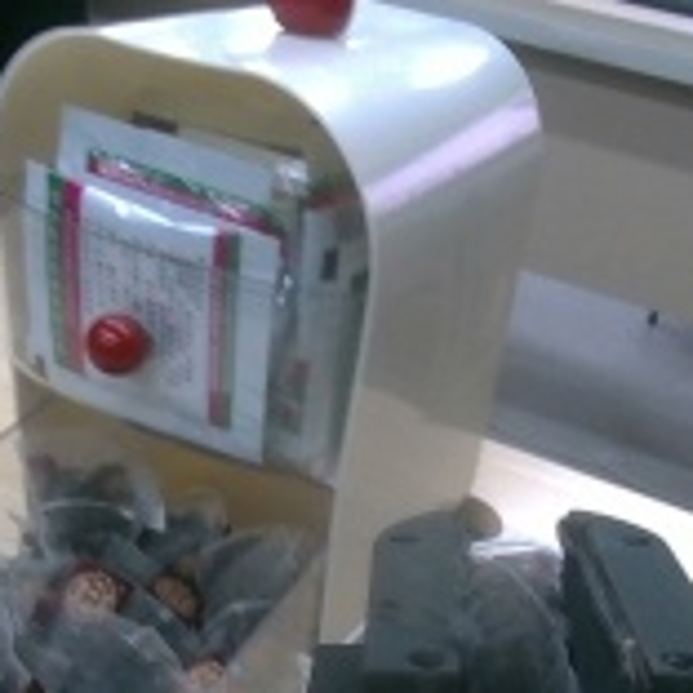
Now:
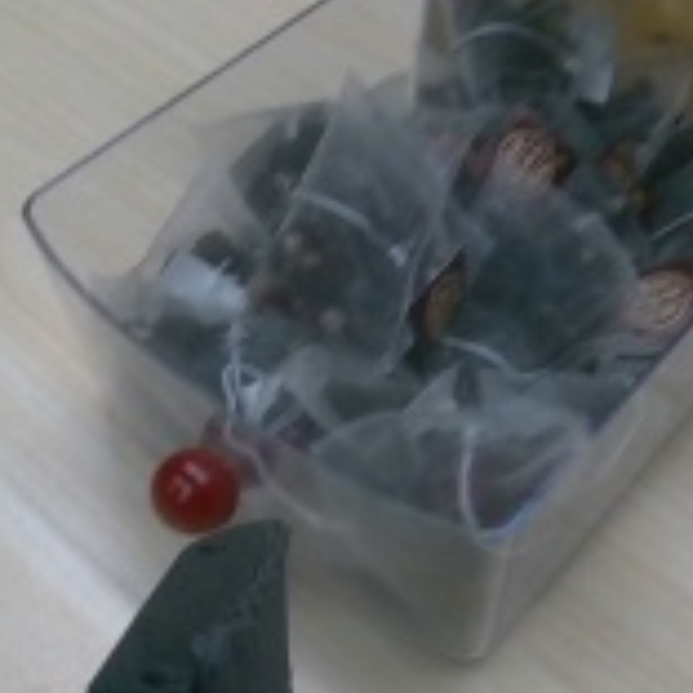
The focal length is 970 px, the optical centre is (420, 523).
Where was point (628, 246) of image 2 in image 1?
[177, 646]
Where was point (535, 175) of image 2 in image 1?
[99, 605]
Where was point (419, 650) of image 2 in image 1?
out of view
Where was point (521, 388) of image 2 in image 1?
out of view
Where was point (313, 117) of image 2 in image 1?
out of view
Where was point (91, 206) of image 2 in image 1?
out of view
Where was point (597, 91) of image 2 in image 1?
[157, 522]
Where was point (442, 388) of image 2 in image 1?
out of view
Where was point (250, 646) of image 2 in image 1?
on the gripper
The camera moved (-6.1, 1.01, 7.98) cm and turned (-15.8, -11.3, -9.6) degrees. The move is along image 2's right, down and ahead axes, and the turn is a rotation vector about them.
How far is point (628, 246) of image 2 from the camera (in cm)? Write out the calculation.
Match in image 1: (177, 646)
Lens distortion: small
With the camera's turn undone = (177, 646) rotated by (15.8, 11.3, 9.6) degrees = (378, 352)
Shift in x = 378 − 628 = -250 px
Pixels from centre = 378 − 420 = -42 px
Depth = (focal length × move right − pixels from centre × move ahead) ÷ shift = (970 × (-6.1) − (-42) × 7.98) ÷ (-250) = (-5917 − (-335.16)) ÷ (-250) = -5581.84 ÷ (-250) = 22.3 cm
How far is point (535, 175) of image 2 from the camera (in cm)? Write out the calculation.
Match in image 1: (99, 605)
Lens distortion: small
With the camera's turn undone = (99, 605) rotated by (15.8, 11.3, 9.6) degrees = (310, 300)
Shift in x = 310 − 535 = -225 px
Pixels from centre = 310 − 420 = -110 px
Depth = (focal length × move right − pixels from centre × move ahead) ÷ shift = (970 × (-6.1) − (-110) × 7.98) ÷ (-225) = (-5917 − (-877.8)) ÷ (-225) = -5039.2 ÷ (-225) = 22.4 cm
